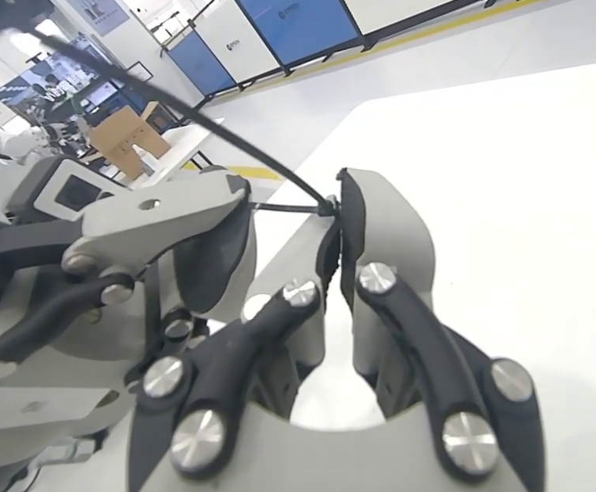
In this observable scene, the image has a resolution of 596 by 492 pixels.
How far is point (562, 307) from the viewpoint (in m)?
0.22

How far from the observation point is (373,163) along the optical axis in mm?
478

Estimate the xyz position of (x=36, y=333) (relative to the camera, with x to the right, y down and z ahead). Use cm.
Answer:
(-7.4, 2.4, 11.7)

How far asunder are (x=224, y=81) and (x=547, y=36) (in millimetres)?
3785

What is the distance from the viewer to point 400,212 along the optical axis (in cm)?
10.4

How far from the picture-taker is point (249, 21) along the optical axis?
133.90 inches

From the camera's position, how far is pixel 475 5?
6.466 ft

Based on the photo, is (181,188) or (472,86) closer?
(181,188)

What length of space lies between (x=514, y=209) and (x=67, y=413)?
0.33 m

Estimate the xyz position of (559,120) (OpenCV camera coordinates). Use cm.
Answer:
(27.1, -12.9, 31.2)

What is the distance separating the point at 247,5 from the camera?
3.27 m

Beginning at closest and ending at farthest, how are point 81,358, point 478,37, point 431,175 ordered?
1. point 81,358
2. point 431,175
3. point 478,37

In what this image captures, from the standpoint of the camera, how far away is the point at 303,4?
2864 millimetres

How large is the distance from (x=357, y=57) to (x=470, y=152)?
2748 mm

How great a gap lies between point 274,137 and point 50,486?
2.24 m

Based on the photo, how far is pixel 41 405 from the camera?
5.68 inches

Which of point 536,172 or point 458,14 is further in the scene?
point 458,14
